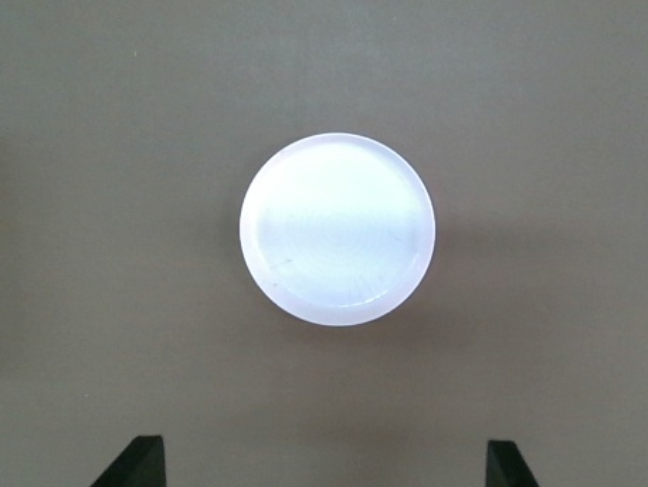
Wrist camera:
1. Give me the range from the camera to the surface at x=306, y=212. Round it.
About 53cm.
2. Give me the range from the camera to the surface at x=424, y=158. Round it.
About 52cm.
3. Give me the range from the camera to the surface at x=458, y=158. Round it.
About 52cm.
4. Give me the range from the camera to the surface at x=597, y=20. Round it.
About 48cm.
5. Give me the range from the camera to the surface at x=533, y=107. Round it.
About 50cm.
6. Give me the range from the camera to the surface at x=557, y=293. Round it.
About 53cm.
